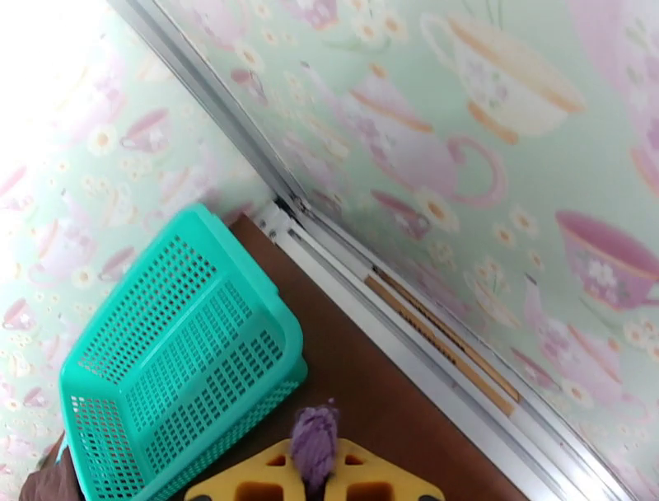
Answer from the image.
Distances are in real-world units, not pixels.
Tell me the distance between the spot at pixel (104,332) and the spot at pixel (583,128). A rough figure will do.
52 cm
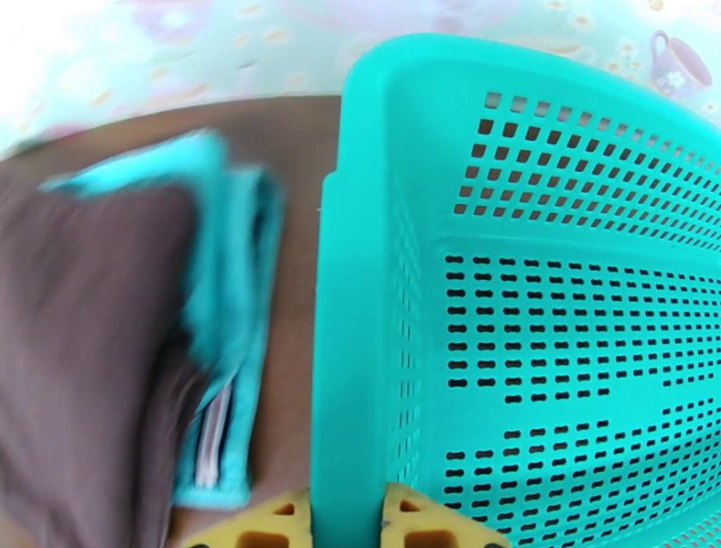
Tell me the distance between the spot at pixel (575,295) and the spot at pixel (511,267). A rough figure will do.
4 cm
